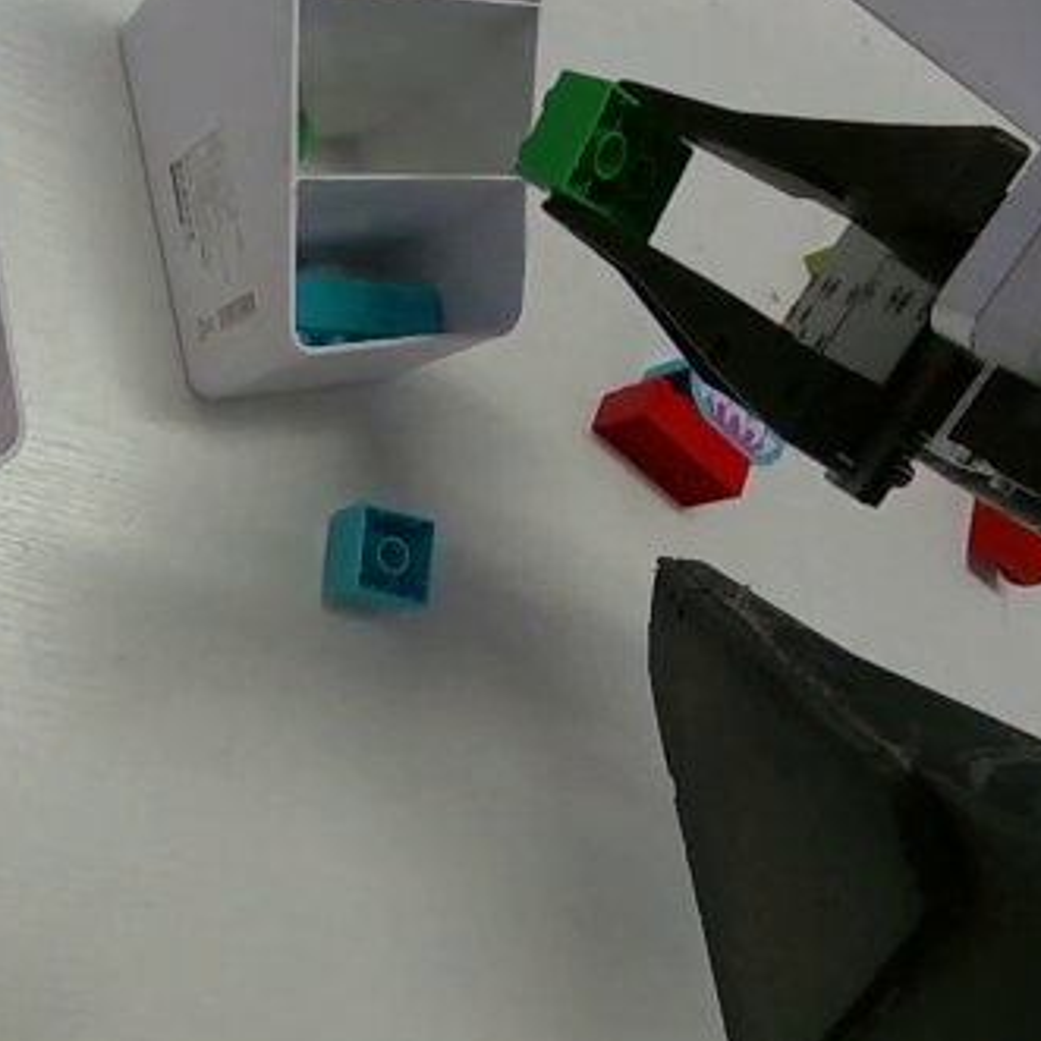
Input: The green brick: how wide in meters? Answer in JSON.
Output: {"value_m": 0.043}
